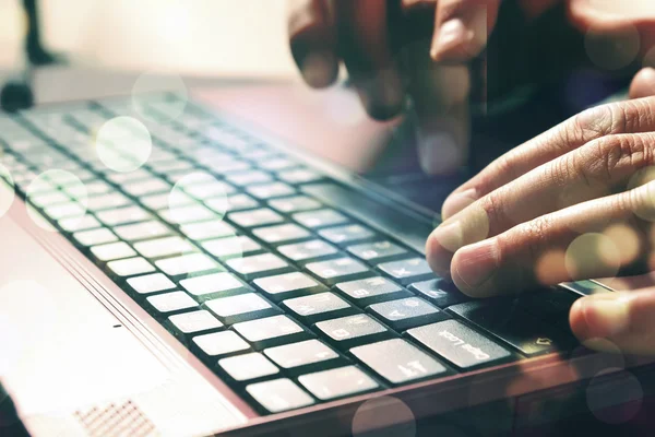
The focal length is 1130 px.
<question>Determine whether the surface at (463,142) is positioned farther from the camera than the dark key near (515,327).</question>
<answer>yes</answer>
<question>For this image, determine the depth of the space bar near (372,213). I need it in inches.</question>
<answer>16</answer>
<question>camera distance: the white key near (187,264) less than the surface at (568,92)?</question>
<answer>yes</answer>
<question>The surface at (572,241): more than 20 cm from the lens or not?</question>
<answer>yes</answer>
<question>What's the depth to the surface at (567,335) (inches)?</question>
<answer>13</answer>
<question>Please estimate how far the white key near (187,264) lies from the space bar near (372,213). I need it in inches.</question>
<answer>3</answer>
